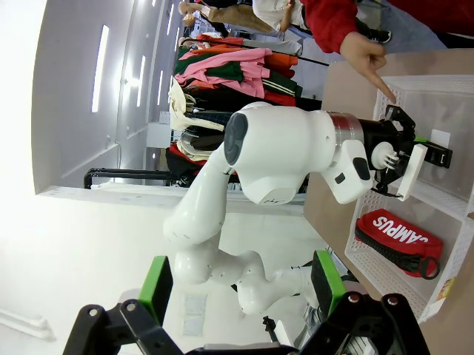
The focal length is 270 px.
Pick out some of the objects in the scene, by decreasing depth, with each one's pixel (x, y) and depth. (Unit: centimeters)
1. white paper: [164, 117]; 631.2 cm
2. white paper: [193, 325]; 199.3 cm
3. white paper: [195, 304]; 194.3 cm
4. pink jacket: [252, 61]; 172.3 cm
5. white paper: [441, 138]; 40.5 cm
6. red pencil case: [415, 251]; 38.4 cm
7. white plastic basket: [441, 201]; 35.0 cm

